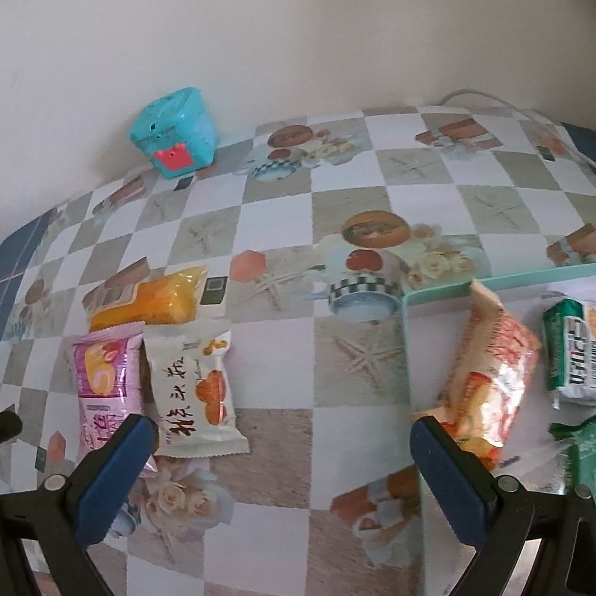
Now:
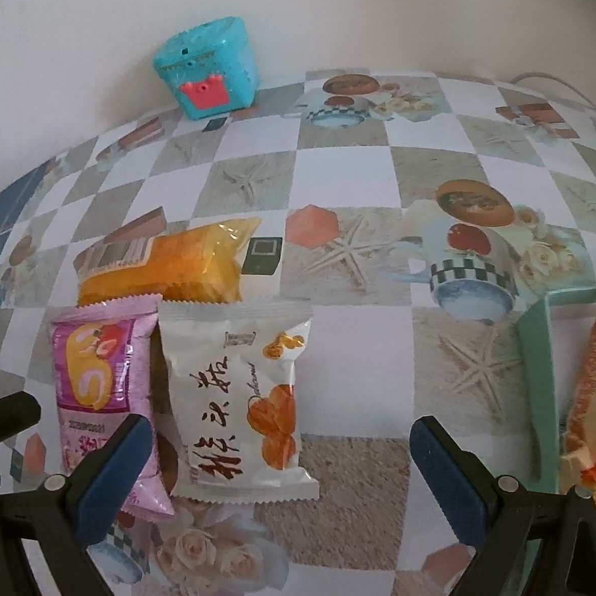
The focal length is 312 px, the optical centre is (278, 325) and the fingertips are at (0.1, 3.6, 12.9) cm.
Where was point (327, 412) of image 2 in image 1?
[253, 392]
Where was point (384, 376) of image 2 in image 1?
[292, 367]
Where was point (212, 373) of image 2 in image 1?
[175, 367]
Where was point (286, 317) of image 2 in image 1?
[217, 329]
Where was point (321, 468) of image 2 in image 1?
[251, 431]
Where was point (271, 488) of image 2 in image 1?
[215, 442]
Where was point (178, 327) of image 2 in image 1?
[155, 341]
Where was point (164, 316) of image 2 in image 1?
[146, 335]
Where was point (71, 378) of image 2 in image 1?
[88, 377]
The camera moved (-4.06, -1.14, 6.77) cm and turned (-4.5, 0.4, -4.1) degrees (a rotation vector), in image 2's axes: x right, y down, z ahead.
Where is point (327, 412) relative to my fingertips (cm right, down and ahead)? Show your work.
Match in image 1: (253, 392)
Lens distortion: small
Corrected for the turn = (253, 392) rotated by (4.5, -0.4, 4.1) degrees = (247, 365)
Parallax in x = 247 - 327 = -80 px
Pixels from centre = 247 - 278 = -31 px
Depth = (focal length · move right - pixels from centre · move ahead) / parallax = (312 · (-4.06) - (-31) · 6.77) / (-80) = (-1266.72 - (-209.87)) / (-80) = -1056.85 / (-80) = 13.2 cm
Right of the camera = (x - centre x) · depth / focal length = (327 - 278) · 13.2 / 312 = 2.1 cm
Down from the camera = (y - centre y) · depth / focal length = (412 - 325) · 13.2 / 312 = 3.7 cm
From the fingertips = (right, down, depth) - fingertips = (2.1, 3.7, 13.2) - (0.1, 3.6, 12.9) = (2.0, 0.1, 0.3) cm
Between the fingers? maybe
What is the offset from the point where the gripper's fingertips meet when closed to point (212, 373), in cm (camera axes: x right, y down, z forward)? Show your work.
Match in image 1: (175, 367)
Lens distortion: too large to triangulate
Depth ≈ 11.4 cm
Right of the camera = (x - centre x) · depth / focal length = (212 - 278) · 11.4 / 312 = -2.4 cm
Down from the camera = (y - centre y) · depth / focal length = (373 - 325) · 11.4 / 312 = 1.8 cm
From the fingertips = (right, down, depth) - fingertips = (-2.4, 1.8, 11.4) - (0.1, 3.6, 12.9) = (-2.5, -1.8, -1.5) cm
Between the fingers? no
